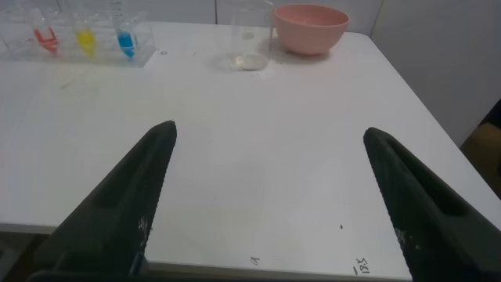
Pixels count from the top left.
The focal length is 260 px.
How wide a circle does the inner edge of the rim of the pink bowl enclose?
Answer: ~140 mm
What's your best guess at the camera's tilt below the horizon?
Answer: ~42°
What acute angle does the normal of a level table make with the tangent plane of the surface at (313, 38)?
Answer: ~19°
